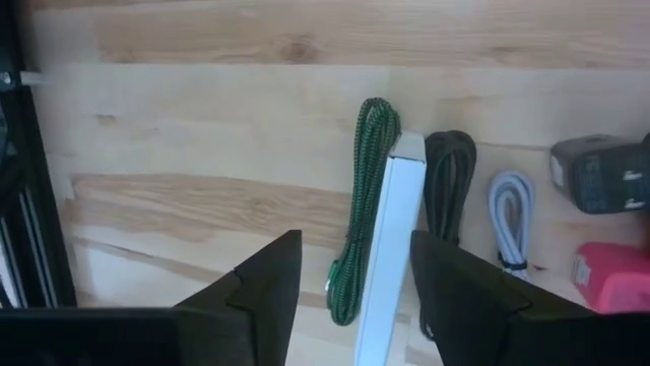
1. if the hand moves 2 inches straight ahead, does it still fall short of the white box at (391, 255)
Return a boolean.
false
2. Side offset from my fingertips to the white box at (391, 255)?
1.9 centimetres to the right.
